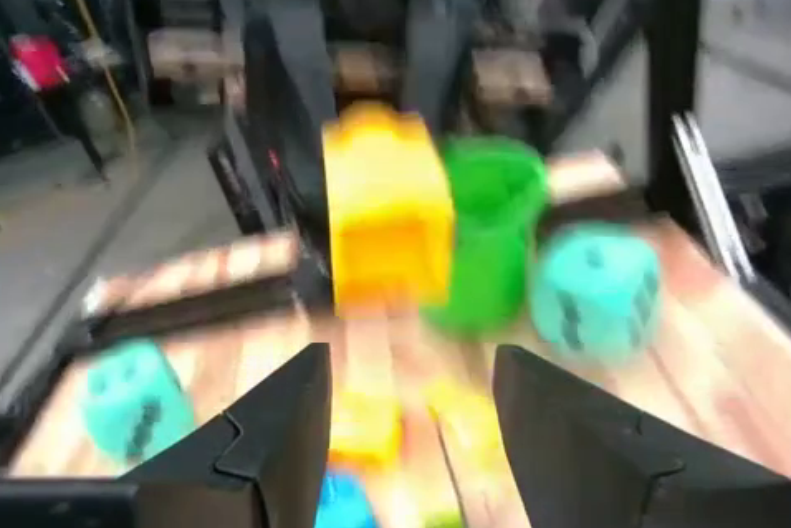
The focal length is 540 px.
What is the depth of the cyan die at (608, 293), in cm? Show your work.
True size ~ 9.5 cm
Edge pixels: (533, 284), (655, 299)
Size in the image = sqrt((655 - 533)**2 + (299 - 284)**2) = 123 px
Depth = focal length * true size / size in the image = 540 * 9.5 / 123 = 41.7 cm
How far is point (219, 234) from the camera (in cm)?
289.5
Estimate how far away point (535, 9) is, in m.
0.227
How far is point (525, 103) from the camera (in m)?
0.247
